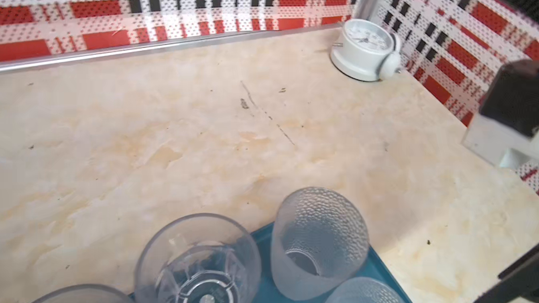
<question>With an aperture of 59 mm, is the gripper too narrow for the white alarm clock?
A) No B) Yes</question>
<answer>B) Yes</answer>
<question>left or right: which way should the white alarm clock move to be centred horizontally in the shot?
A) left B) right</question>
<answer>A) left</answer>
